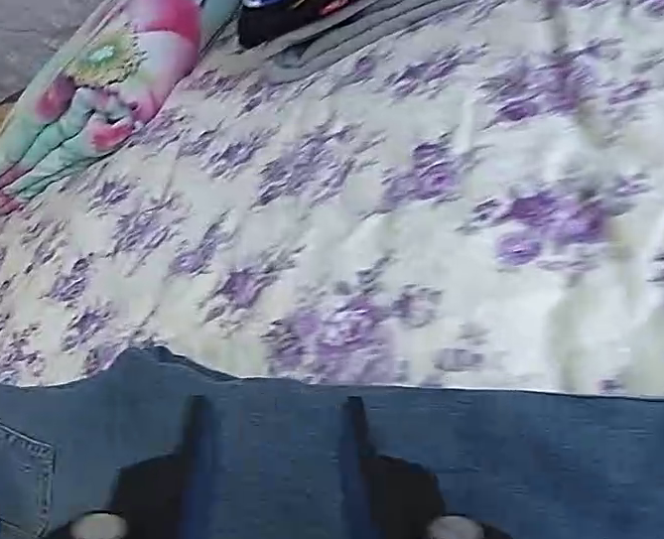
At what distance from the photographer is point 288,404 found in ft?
0.636

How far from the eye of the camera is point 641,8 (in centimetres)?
26.6

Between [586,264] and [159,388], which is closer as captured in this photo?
[586,264]

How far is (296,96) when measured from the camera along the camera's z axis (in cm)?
45.2

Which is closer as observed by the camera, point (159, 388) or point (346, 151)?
point (159, 388)

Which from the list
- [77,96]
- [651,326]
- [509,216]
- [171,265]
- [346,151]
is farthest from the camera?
[77,96]

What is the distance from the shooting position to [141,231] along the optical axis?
0.451 m

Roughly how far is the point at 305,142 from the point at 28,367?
0.253 metres

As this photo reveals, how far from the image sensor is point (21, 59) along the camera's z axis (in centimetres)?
109.7

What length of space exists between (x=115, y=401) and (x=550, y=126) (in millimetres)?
229

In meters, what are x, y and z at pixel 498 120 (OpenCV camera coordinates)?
(0.079, -0.069, 0.273)

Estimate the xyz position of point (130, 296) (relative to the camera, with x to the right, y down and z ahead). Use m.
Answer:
(-0.132, 0.018, 0.389)

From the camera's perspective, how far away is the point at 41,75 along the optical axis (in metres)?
0.842

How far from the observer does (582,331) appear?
17.6cm

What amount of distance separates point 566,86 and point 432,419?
186 mm

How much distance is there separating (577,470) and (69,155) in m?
0.699

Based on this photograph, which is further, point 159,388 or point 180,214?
point 180,214

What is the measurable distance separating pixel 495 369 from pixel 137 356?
0.165m

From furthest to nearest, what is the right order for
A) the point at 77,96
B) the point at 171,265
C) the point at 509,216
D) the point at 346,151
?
the point at 77,96 → the point at 171,265 → the point at 346,151 → the point at 509,216

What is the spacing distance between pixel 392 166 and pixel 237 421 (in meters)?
0.152

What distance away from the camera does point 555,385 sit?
6.62 inches

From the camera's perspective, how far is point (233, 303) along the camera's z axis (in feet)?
0.996

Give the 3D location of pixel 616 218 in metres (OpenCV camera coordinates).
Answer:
(0.099, -0.017, 0.195)
